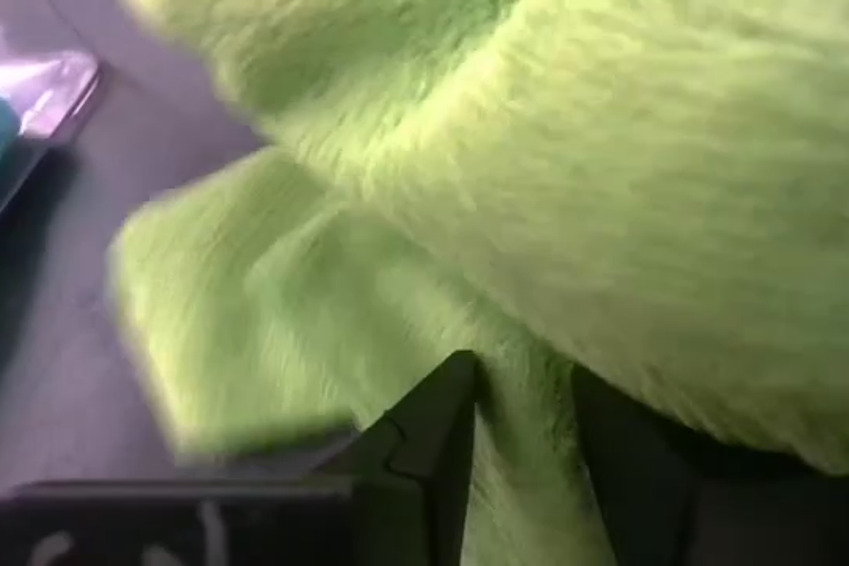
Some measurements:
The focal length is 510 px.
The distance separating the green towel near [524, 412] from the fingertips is 10 millimeters.
